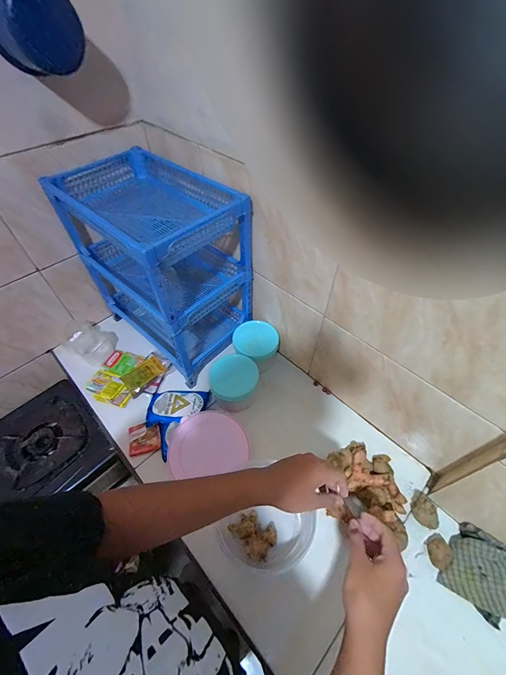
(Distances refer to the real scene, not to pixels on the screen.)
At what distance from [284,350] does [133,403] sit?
448mm

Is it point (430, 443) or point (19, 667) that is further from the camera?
point (430, 443)

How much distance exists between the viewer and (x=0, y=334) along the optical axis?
2.590ft

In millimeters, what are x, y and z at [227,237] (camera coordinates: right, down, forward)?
(-67, -270, 789)

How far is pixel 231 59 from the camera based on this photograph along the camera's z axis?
0.853m

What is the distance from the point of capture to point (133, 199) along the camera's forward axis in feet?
2.589

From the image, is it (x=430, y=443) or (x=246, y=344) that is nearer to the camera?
(x=430, y=443)

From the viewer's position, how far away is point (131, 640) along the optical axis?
232mm

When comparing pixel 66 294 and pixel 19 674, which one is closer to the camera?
pixel 19 674

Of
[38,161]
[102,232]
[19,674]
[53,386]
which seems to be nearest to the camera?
[19,674]

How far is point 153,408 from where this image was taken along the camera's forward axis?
754 mm

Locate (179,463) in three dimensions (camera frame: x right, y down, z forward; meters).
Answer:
(-0.172, 0.296, 0.688)

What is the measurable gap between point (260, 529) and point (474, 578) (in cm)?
40.5

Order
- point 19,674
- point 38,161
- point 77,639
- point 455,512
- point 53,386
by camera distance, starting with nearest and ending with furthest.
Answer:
point 19,674 → point 77,639 → point 455,512 → point 38,161 → point 53,386

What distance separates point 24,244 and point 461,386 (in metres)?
0.999

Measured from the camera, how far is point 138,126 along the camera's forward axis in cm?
77.4

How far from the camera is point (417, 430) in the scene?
0.664 meters

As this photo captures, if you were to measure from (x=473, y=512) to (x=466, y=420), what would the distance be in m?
0.193

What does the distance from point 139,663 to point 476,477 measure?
1.851 feet

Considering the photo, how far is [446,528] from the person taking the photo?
0.642 m

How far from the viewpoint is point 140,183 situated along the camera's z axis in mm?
792

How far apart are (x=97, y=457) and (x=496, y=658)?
0.926 m

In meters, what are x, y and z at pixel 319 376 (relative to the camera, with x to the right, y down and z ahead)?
(0.187, 0.109, 0.827)
